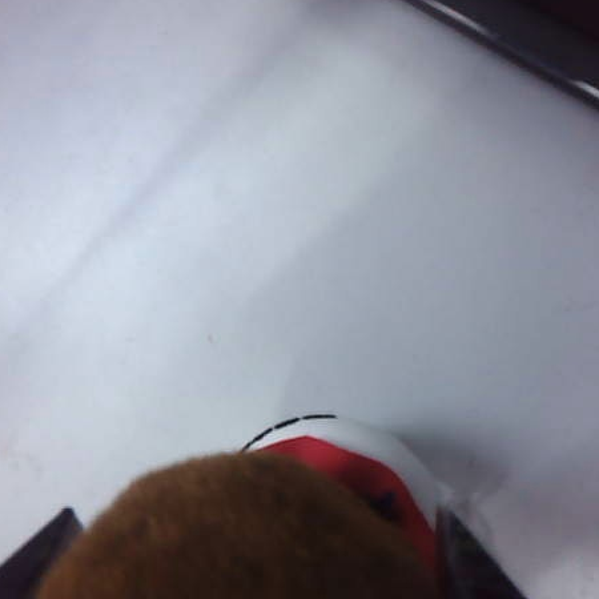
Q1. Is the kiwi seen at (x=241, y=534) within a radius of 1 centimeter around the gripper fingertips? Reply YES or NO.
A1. NO

